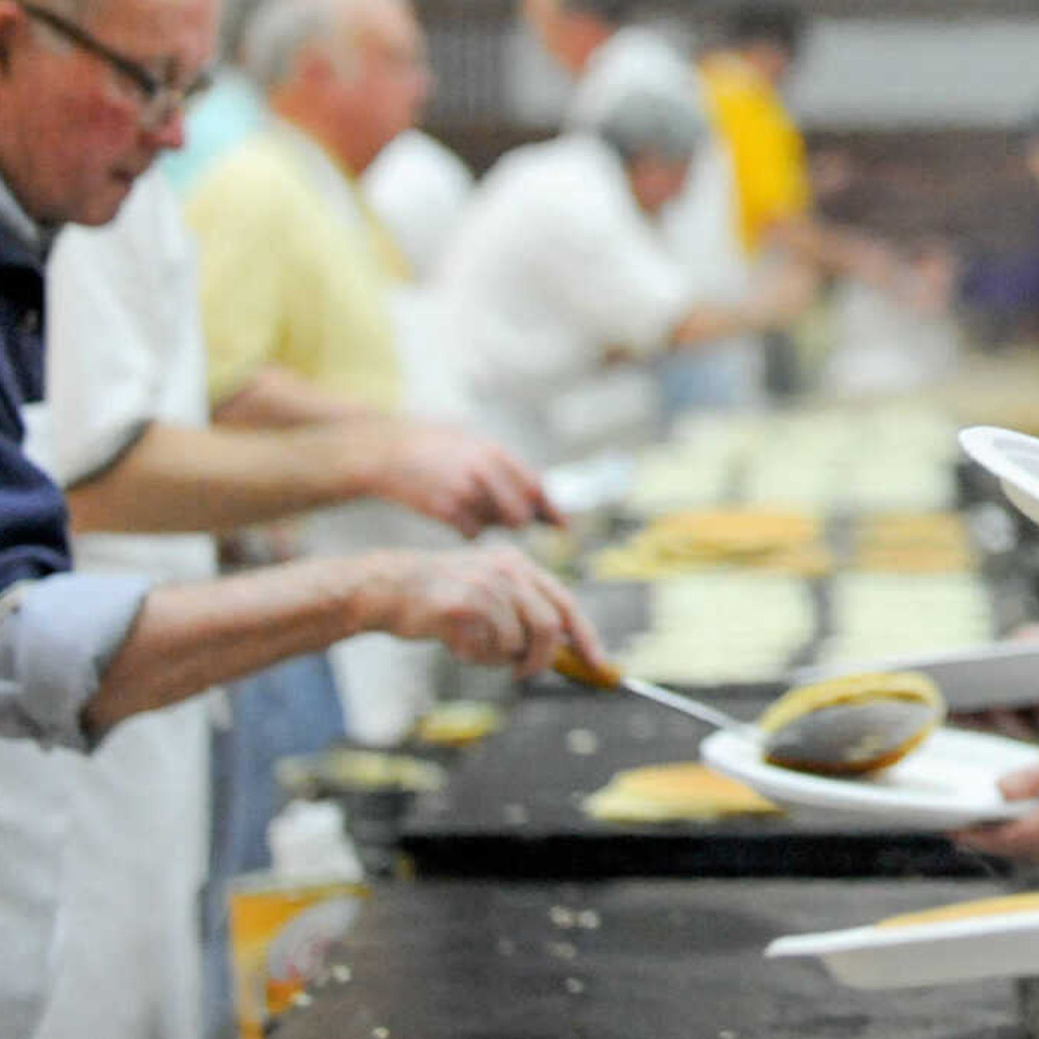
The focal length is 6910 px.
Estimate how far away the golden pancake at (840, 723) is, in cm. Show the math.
Opposite edges: (756, 738), (946, 711)
Physical size ~ 9.2 cm
Apparent size = sqrt((946 - 756)**2 + (738 - 711)**2) = 192 px
Depth = focal length * physical size / apparent size = 6910 * 9.2 / 192 = 331.1 cm
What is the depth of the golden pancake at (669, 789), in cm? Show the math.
Opposite edges: (584, 808), (773, 803)
Physical size ~ 9.3 cm
Apparent size = sqrt((773 - 584)**2 + (808 - 803)**2) = 189 px
Depth = focal length * physical size / apparent size = 6910 * 9.3 / 189 = 340.0 cm
